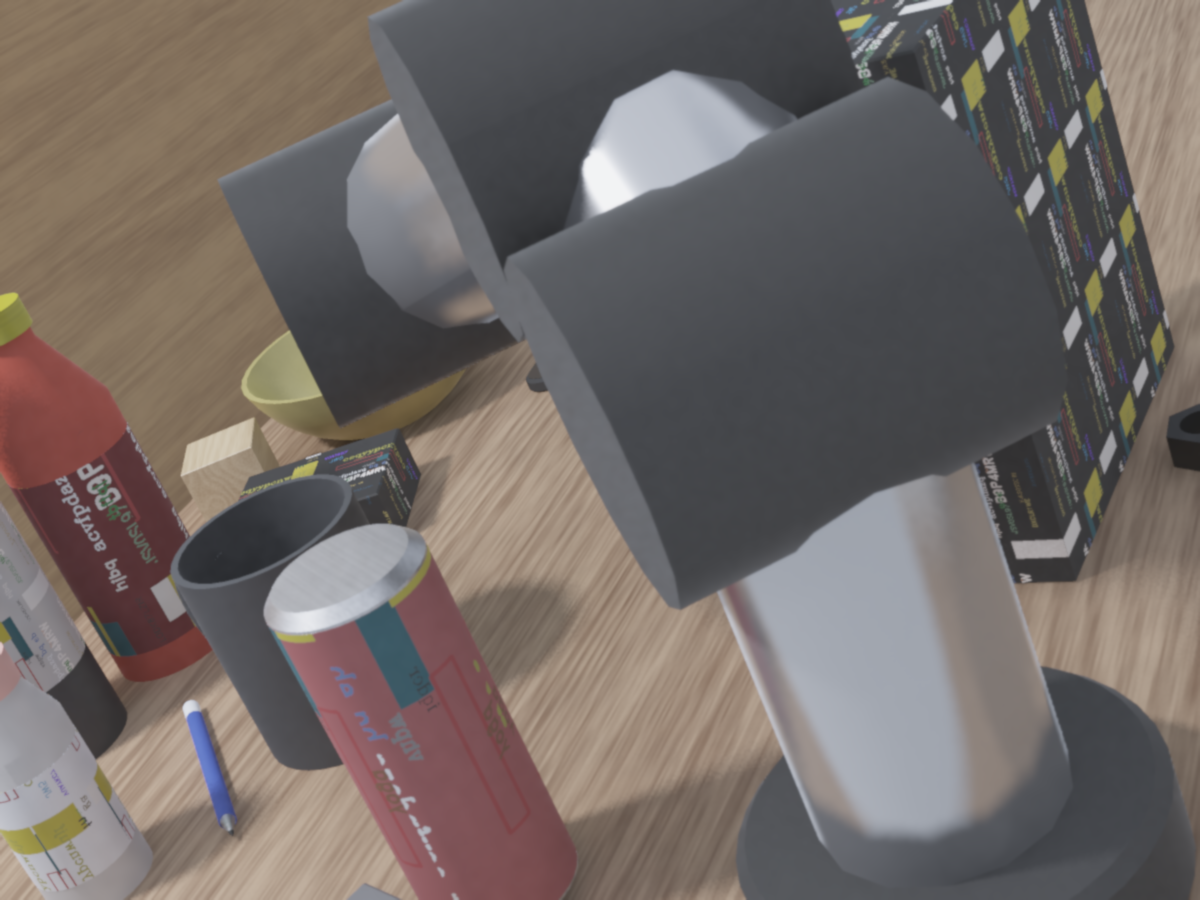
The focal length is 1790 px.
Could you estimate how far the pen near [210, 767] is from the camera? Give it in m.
0.724
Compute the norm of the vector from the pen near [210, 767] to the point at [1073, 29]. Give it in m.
0.441
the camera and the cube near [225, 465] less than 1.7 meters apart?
yes
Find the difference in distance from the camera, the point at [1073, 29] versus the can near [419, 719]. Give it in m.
0.131
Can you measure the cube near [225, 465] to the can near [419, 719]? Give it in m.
0.422
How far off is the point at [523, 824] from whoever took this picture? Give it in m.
0.562
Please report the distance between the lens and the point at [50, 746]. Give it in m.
0.653
